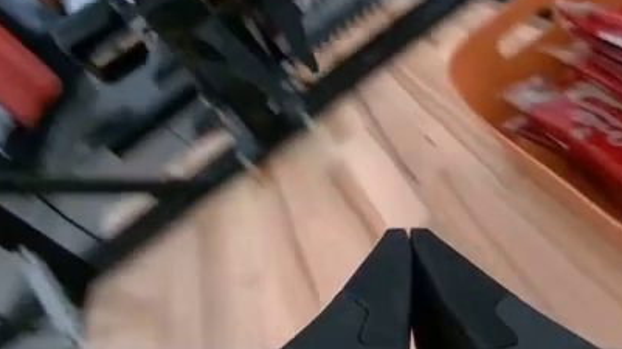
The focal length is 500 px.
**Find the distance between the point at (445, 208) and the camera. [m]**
0.484 metres

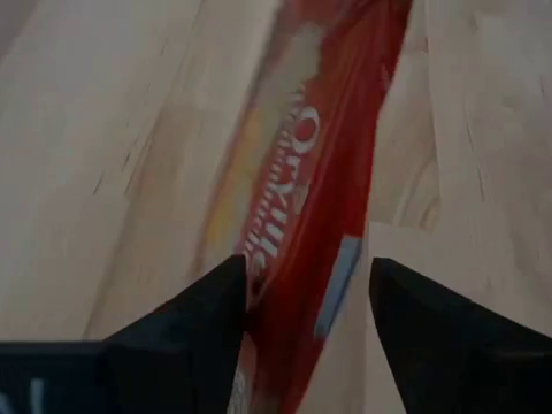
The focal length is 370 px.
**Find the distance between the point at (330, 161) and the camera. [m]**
0.097 metres

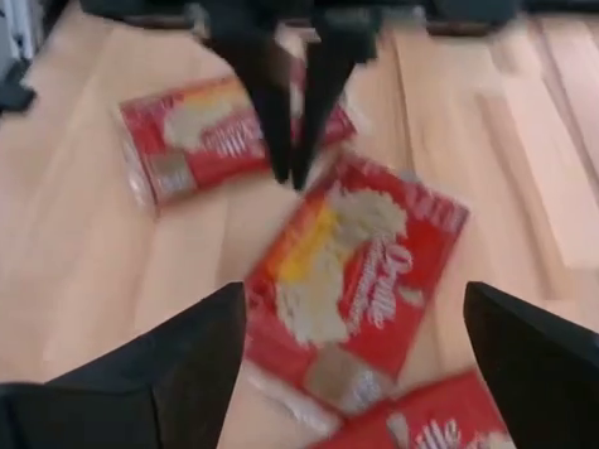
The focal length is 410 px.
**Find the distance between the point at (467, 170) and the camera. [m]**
0.313 metres

